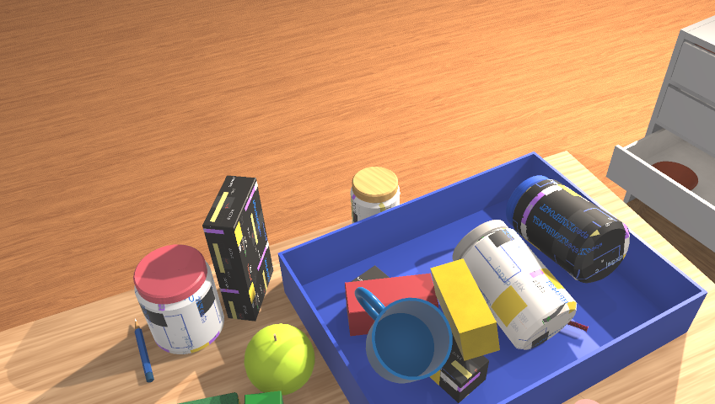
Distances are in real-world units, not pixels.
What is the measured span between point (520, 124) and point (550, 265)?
5.028 ft

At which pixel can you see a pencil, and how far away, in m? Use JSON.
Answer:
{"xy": [143, 353], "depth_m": 0.765}

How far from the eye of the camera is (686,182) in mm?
1635

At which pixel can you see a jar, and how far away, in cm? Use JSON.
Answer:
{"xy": [567, 228], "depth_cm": 73.5}

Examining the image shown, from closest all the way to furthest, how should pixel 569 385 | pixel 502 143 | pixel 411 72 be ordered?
pixel 569 385, pixel 502 143, pixel 411 72

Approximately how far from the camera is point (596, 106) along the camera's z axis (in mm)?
2372

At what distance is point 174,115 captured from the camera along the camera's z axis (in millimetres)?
2426

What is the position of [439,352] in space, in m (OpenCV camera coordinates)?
(0.086, 0.157, 0.667)

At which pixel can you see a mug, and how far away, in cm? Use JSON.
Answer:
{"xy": [405, 337], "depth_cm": 70.8}

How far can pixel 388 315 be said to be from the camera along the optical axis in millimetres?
712

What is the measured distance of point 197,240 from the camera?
1.93 meters

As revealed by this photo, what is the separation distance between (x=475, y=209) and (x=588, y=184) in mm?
192

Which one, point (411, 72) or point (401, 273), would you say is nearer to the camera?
point (401, 273)

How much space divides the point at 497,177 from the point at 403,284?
9.28 inches

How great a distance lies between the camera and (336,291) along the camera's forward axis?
2.730 feet

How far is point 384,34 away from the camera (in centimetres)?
284.3

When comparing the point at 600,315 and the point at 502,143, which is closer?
the point at 600,315

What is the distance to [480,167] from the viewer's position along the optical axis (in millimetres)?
2134

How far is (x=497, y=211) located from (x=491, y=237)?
18.9 centimetres

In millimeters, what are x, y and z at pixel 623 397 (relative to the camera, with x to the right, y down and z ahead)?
(296, 218, 710)
